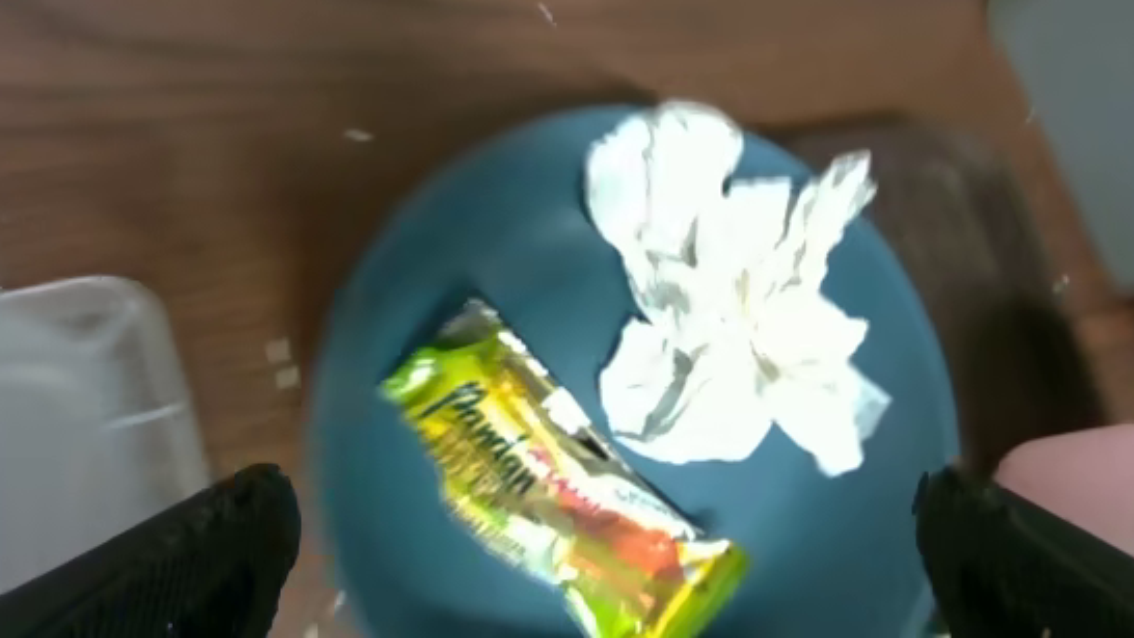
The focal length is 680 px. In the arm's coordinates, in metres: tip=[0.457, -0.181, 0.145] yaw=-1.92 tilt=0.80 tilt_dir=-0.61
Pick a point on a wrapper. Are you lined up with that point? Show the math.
Wrapper: pixel (551, 501)
Going straight down, the gripper lands at: (498, 488)
Offset right in the picture ≈ 0.017 m
Offset up in the picture ≈ -0.003 m
Picture right, in the arm's axes = (cos(yaw), sin(yaw)) = (cos(-1.92), sin(-1.92)) = (-0.342, -0.940)
Picture up, in the arm's axes = (-sin(yaw), cos(yaw)) = (0.940, -0.342)
Move = offset right * picture right + offset up * picture up = 0.017 * (-0.342, -0.940) + (-0.003) * (0.940, -0.342) = (-0.009, -0.015) m
Target = tip + move = (0.457, -0.181) + (-0.009, -0.015) = (0.448, -0.196) m
Distance to move = sqrt((-0.009)^2 + (-0.015)^2) = 0.017 m
Lined up (within 0.02 m)? 0.017 < 0.02, so yes
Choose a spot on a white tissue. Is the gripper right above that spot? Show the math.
White tissue: pixel (727, 366)
Going straight down, the gripper lands at: (498, 488)
Offset right in the picture ≈ 0.076 m
Offset up in the picture ≈ 0.040 m
Picture right, in the arm's axes = (cos(yaw), sin(yaw)) = (cos(-1.92), sin(-1.92)) = (-0.342, -0.940)
Picture up, in the arm's axes = (-sin(yaw), cos(yaw)) = (0.940, -0.342)
Move = offset right * picture right + offset up * picture up = 0.076 * (-0.342, -0.940) + 0.040 * (0.940, -0.342) = (0.012, -0.085) m
Target = tip + move = (0.457, -0.181) + (0.012, -0.085) = (0.469, -0.266) m
Distance to move = sqrt(0.012^2 + (-0.085)^2) = 0.086 m
Lined up (within 0.02 m)? 0.086 >= 0.02, so no
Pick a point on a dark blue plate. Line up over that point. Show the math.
Dark blue plate: pixel (491, 233)
Going straight down, the gripper lands at: (498, 488)
Offset right in the picture ≈ -0.007 m
Offset up in the picture ≈ 0.083 m
Picture right, in the arm's axes = (cos(yaw), sin(yaw)) = (cos(-1.92), sin(-1.92)) = (-0.342, -0.940)
Picture up, in the arm's axes = (-sin(yaw), cos(yaw)) = (0.940, -0.342)
Move = offset right * picture right + offset up * picture up = -0.007 * (-0.342, -0.940) + 0.083 * (0.940, -0.342) = (0.080, -0.022) m
Target = tip + move = (0.457, -0.181) + (0.080, -0.022) = (0.537, -0.203) m
Distance to move = sqrt(0.080^2 + (-0.022)^2) = 0.083 m
Already lined up (within 0.02 m)? 0.083 >= 0.02, so no
